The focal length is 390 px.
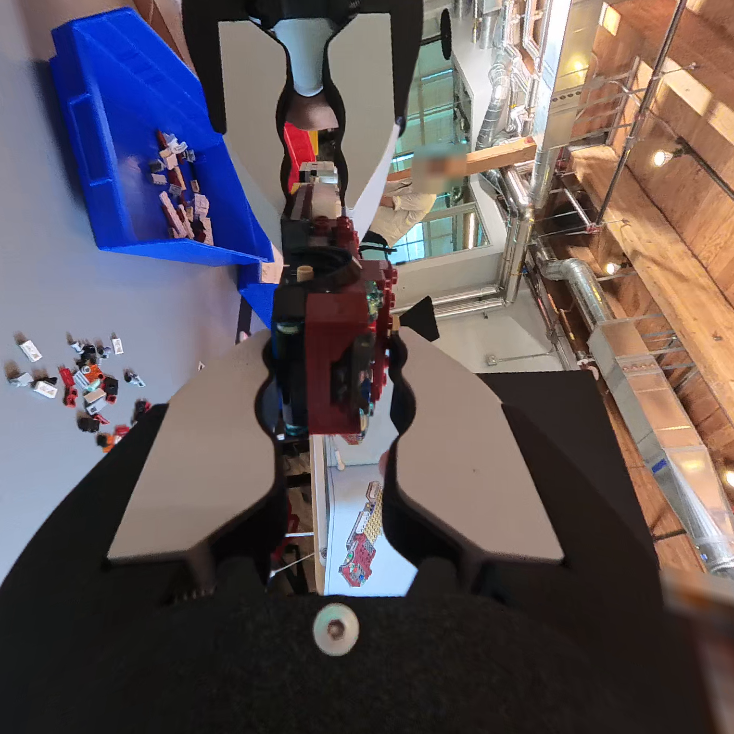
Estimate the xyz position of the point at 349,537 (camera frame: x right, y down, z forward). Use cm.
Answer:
(-2.4, 21.0, 48.6)

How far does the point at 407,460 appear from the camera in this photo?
0.262 ft

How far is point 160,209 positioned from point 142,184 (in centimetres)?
3.9

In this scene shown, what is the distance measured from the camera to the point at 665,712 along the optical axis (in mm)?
50

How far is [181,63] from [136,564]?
54.7 centimetres

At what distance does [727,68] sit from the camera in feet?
8.533

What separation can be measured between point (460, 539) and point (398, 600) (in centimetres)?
1.7

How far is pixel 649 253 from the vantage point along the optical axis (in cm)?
349.7

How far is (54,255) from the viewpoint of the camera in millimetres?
327

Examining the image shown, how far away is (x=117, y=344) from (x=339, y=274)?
37.5 cm

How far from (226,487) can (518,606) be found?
0.051 m

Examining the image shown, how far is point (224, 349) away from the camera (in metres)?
0.632

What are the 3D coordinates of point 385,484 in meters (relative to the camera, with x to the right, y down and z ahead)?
(0.003, 0.023, 0.077)

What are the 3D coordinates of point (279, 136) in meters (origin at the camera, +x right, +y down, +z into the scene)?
(-0.037, -0.097, 0.158)

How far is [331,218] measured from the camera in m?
0.151

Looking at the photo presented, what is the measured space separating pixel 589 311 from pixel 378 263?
4.199 metres

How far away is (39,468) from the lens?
0.289m

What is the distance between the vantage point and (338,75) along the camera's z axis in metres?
0.155
